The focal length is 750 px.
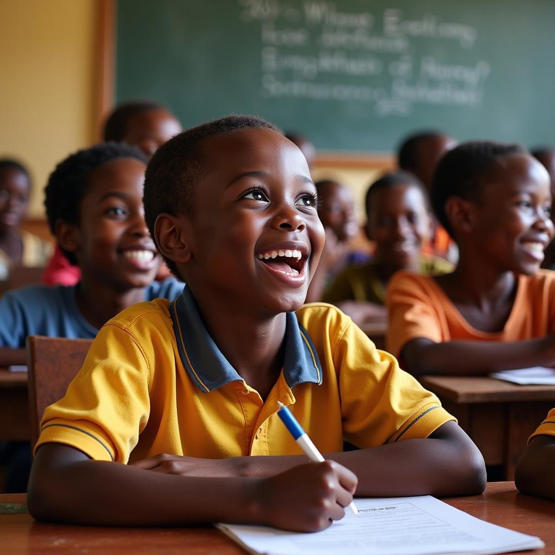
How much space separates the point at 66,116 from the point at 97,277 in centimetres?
358

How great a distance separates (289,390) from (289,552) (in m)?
0.44

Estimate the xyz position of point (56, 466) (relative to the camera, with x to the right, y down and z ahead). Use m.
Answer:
(-0.27, 0.23, 0.92)

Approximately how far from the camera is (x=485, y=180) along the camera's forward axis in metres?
2.35

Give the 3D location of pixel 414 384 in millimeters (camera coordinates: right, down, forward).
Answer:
(217, 170, 1196)

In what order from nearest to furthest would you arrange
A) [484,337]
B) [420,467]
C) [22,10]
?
[420,467]
[484,337]
[22,10]

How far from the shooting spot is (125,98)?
17.8 feet

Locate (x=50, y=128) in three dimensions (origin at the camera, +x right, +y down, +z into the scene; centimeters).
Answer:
(-163, -107, 541)

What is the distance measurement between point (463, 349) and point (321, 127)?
4.07 metres

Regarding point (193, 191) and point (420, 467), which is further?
point (193, 191)

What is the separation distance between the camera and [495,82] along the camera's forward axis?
608cm

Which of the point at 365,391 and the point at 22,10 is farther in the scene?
the point at 22,10

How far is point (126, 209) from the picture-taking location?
83.2 inches

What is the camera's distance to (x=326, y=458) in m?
1.04

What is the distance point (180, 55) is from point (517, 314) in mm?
3992

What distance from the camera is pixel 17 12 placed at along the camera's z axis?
5324mm

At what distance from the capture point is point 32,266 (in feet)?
10.8

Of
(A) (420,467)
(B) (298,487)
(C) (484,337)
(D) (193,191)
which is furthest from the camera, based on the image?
(C) (484,337)

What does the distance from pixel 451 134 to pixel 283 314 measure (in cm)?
505

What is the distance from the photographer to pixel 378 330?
98.7 inches

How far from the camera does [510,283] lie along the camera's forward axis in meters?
2.34

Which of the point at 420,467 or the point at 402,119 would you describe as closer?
the point at 420,467

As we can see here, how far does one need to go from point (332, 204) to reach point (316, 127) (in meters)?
1.62
